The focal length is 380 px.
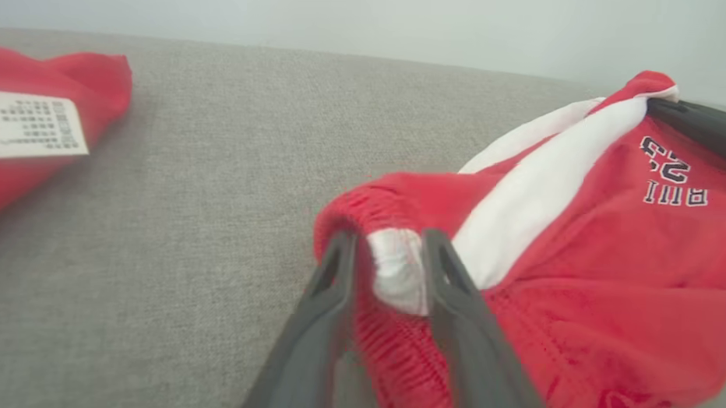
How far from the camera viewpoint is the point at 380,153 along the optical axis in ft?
0.684

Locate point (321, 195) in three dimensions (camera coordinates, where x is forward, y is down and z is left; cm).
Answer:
(17.6, -0.4, 1.9)

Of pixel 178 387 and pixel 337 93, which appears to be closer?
pixel 178 387

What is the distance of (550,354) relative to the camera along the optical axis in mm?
112

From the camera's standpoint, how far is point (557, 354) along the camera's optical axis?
4.39 inches

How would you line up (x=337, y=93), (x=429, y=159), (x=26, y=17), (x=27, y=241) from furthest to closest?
(x=26, y=17) > (x=337, y=93) > (x=429, y=159) > (x=27, y=241)

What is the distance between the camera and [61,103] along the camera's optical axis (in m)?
0.137

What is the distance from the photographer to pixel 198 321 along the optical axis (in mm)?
126

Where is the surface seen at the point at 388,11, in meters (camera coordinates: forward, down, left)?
(0.435, -0.219, -0.029)

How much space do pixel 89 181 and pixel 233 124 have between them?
0.068 meters

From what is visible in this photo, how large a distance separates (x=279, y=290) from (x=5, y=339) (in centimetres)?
7.8

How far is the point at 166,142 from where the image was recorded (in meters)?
0.178

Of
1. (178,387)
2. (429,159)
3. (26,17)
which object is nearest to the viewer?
(178,387)

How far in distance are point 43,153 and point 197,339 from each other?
2.97 inches

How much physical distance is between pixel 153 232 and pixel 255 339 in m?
0.057

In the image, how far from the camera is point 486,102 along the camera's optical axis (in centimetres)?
28.8

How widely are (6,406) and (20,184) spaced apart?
6.5 centimetres

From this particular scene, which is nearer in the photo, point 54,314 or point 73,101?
point 54,314

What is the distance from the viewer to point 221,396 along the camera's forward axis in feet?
0.368

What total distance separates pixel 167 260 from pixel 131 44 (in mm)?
161

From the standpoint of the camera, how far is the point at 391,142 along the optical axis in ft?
0.715

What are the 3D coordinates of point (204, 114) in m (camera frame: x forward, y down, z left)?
(0.199, -0.045, 0.079)

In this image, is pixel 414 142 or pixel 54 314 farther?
pixel 414 142
